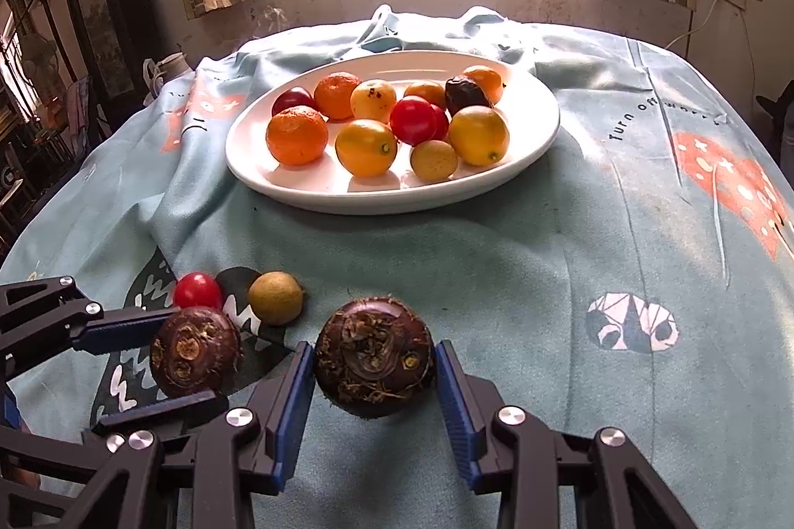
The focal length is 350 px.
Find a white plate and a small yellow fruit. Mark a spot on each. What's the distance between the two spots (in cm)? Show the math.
White plate: at (314, 178), depth ≈ 22.9 cm
Small yellow fruit: at (276, 295), depth ≈ 15.4 cm
Difference in the image plane ≈ 7.2 cm
Depth difference = 22.9 − 15.4 = 7.5 cm
Straight-line distance = √(difference in the image plane² + depth difference²) = √(7.2² + 7.5²) = 10.4 cm
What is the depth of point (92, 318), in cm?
11.2
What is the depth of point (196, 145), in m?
0.26
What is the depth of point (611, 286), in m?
0.14
